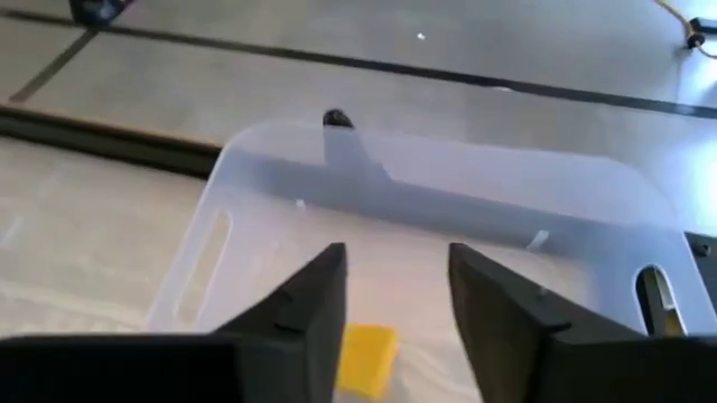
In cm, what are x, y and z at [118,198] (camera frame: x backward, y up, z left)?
(-25.3, 0.3, 16.8)

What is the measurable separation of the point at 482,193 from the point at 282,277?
135 millimetres

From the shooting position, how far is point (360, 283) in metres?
0.218

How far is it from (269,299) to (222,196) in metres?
0.198

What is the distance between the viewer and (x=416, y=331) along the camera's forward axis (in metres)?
0.202

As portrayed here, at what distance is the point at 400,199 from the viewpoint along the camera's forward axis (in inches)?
9.48

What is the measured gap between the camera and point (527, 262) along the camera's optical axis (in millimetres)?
224

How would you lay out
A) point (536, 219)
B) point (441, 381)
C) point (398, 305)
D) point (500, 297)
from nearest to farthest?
1. point (500, 297)
2. point (441, 381)
3. point (398, 305)
4. point (536, 219)

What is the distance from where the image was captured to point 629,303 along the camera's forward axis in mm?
208

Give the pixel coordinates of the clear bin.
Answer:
[268,168]

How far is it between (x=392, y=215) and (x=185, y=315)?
0.139 metres

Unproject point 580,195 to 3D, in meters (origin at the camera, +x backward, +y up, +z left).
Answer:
(-0.226, 0.005, -0.140)

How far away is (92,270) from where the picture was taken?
0.224 metres

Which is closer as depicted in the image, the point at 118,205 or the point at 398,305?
the point at 398,305

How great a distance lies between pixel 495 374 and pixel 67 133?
1.079 ft

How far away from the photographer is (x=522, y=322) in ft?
0.208

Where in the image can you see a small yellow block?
[366,357]

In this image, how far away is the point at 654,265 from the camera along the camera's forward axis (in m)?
0.219

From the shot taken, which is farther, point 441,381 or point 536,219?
point 536,219
